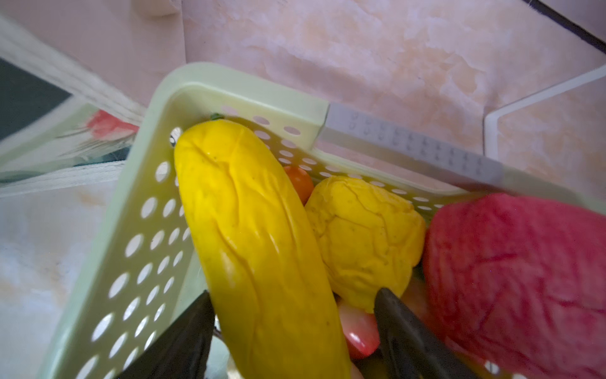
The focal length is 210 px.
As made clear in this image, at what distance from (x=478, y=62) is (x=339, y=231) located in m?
0.211

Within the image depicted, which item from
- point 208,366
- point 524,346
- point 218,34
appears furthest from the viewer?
point 218,34

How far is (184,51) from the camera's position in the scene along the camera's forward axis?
0.167 m

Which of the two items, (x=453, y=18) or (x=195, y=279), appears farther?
(x=453, y=18)

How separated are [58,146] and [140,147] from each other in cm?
4.9

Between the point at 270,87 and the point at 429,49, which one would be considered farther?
the point at 429,49

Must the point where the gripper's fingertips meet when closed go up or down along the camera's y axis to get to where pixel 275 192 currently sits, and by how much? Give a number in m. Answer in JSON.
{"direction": "up", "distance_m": 0.046}

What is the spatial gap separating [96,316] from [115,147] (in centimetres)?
8.8

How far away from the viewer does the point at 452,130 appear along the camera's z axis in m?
0.183

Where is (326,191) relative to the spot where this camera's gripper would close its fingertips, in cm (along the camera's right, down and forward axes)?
(1.9, -4.4, 2.1)

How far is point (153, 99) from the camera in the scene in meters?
0.081

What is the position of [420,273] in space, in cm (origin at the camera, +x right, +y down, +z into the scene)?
(6.7, 4.7, 11.3)

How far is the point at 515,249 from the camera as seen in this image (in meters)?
0.073

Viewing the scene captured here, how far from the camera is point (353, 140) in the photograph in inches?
3.51

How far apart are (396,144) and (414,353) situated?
0.224 feet

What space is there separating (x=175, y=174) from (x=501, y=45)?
0.292m

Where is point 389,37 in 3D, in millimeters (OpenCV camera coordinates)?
(84, -117, 187)

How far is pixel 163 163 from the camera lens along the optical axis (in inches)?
3.50

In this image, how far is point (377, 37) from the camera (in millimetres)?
186

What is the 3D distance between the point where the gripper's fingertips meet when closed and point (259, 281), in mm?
31

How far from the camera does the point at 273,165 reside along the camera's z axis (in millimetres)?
91

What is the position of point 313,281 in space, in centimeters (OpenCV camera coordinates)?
(0.7, 3.7, 8.3)

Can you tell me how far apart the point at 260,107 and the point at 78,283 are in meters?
0.085

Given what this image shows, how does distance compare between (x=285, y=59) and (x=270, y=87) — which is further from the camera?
(x=285, y=59)

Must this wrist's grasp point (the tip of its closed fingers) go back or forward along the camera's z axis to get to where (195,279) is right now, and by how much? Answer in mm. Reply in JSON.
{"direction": "forward", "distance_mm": 53}

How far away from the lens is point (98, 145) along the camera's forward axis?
0.108 metres

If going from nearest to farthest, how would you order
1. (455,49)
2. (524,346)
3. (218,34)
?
(524,346) < (218,34) < (455,49)
